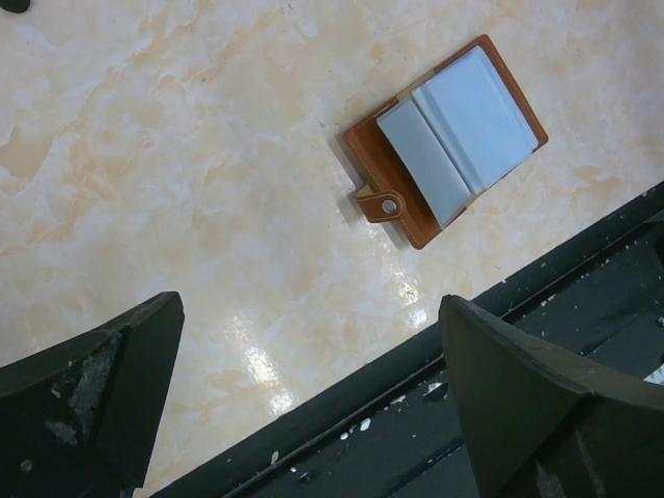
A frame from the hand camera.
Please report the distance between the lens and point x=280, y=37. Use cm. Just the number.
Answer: 32.3
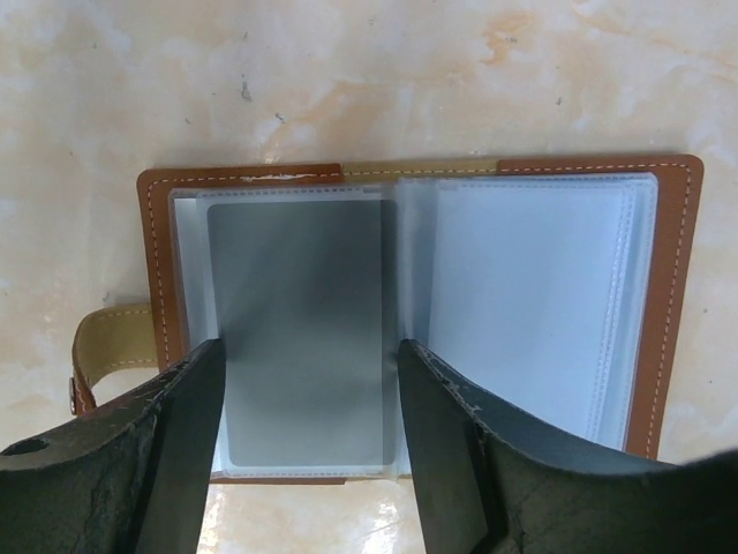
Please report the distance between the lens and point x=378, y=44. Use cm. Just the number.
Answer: 13.6
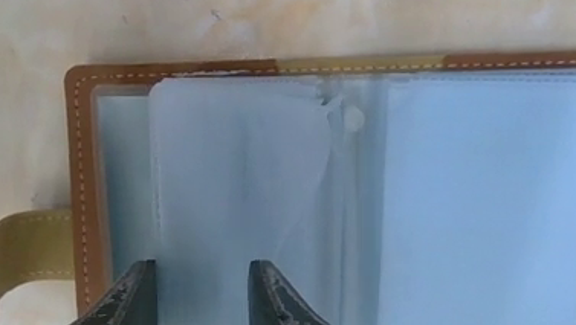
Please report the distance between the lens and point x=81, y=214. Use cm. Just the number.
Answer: 18.8
